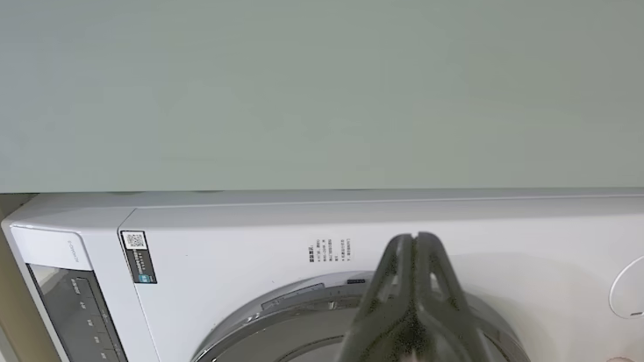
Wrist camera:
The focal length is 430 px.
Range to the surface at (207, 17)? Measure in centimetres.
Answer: Its depth is about 44.0 cm.
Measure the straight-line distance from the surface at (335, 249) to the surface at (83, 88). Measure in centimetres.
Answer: Estimated: 29.5 cm.
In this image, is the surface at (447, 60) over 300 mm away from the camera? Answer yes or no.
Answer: Yes
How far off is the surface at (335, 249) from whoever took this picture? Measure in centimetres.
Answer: 50.7 cm from the camera.
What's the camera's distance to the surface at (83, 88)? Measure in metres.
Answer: Estimated at 0.469 m.
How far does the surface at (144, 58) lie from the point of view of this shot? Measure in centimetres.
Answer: The camera is 45.6 cm from the surface at (144, 58).
